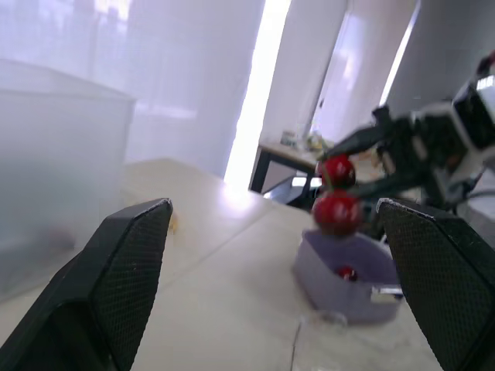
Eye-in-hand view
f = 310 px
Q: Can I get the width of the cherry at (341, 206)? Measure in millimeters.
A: Approximately 32 millimeters
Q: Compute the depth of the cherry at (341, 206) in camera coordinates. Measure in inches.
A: Approximately 8.3 inches
